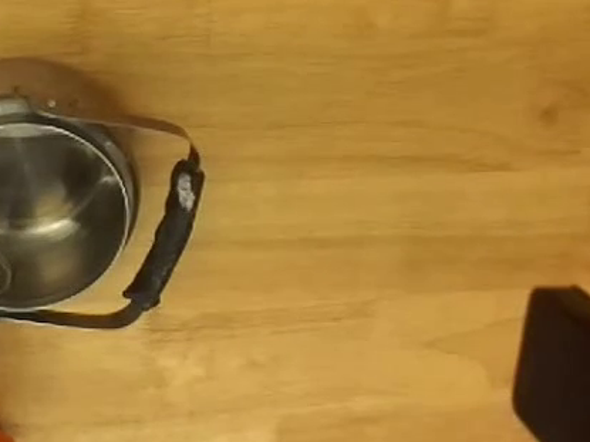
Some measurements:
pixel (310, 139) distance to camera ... 0.556 metres
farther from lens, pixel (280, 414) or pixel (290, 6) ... pixel (280, 414)
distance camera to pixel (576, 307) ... 0.161 metres
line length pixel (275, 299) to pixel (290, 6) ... 0.171 metres
